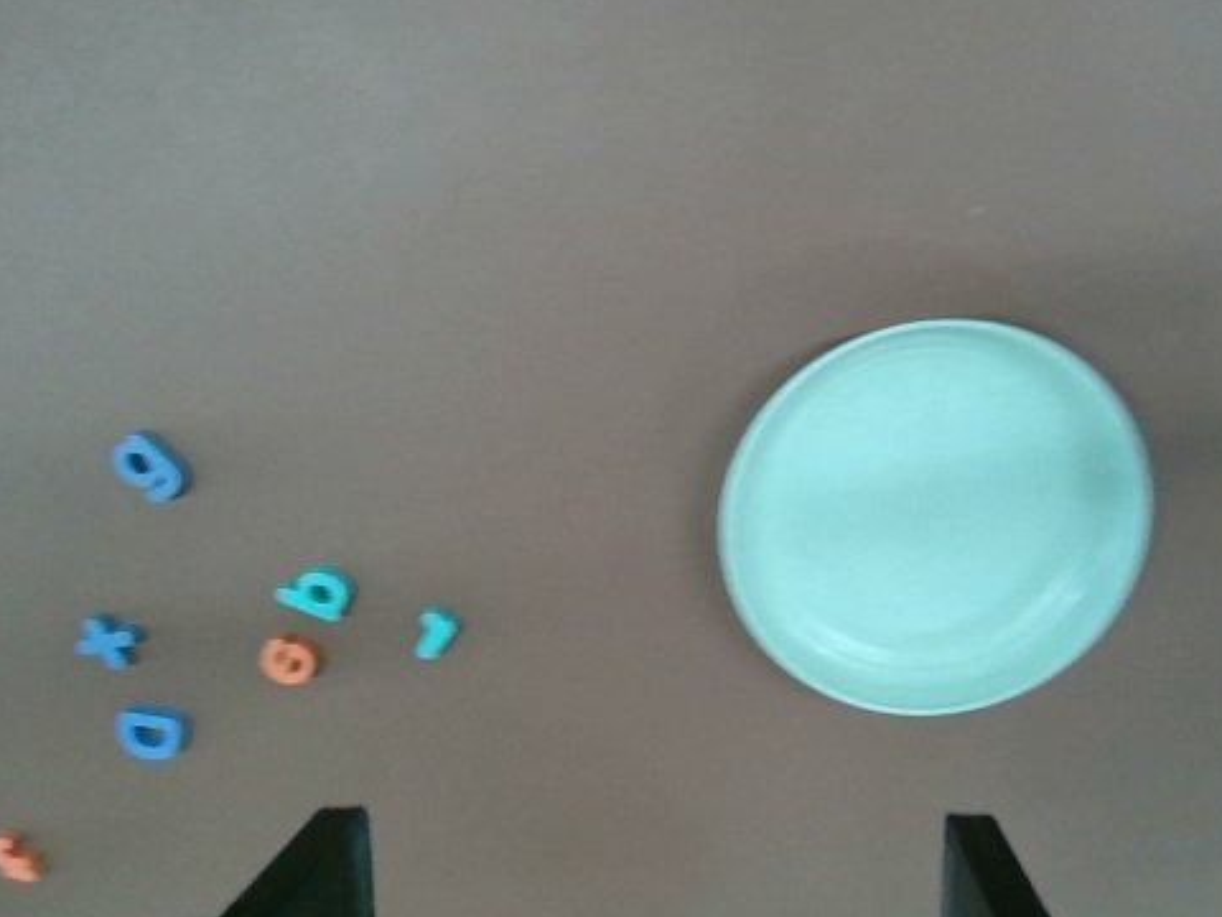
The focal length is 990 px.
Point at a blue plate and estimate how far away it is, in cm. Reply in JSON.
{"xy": [938, 500], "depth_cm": 47.6}
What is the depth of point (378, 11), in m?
0.412
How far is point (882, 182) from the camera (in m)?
0.431
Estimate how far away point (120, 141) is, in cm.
43.0
